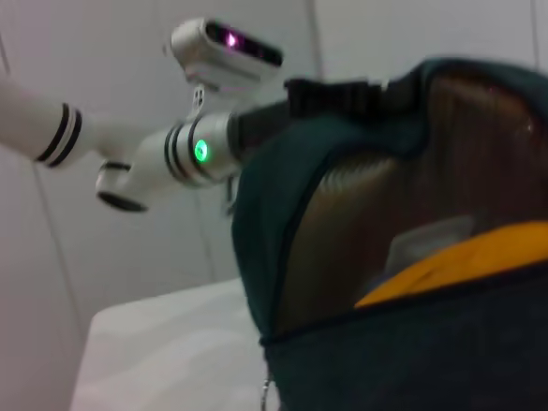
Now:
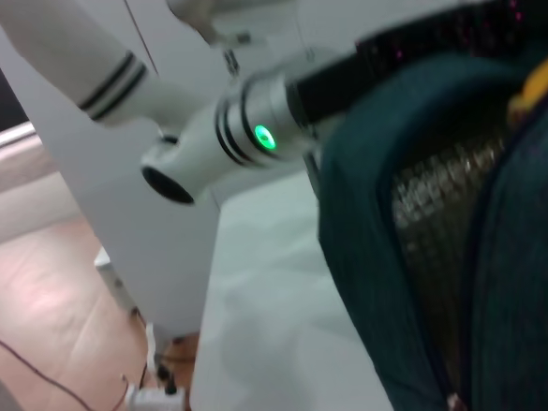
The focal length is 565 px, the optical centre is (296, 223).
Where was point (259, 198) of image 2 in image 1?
[130, 313]
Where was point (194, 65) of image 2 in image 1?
[78, 175]
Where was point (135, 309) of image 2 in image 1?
out of view
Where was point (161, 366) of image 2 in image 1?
out of view
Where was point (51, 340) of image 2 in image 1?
out of view
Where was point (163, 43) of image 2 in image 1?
hidden
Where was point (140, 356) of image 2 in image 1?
out of view
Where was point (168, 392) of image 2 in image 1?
out of view
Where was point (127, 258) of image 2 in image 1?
out of view
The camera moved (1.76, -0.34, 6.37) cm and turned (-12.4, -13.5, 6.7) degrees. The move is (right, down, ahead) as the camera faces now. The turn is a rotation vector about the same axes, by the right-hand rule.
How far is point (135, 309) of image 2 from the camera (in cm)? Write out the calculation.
Match in image 1: out of view, so can't triangulate
Depth by eye ≈ 212.5 cm
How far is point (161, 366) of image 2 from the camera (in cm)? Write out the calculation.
Match in image 1: out of view, so can't triangulate
Depth by eye ≈ 172.0 cm
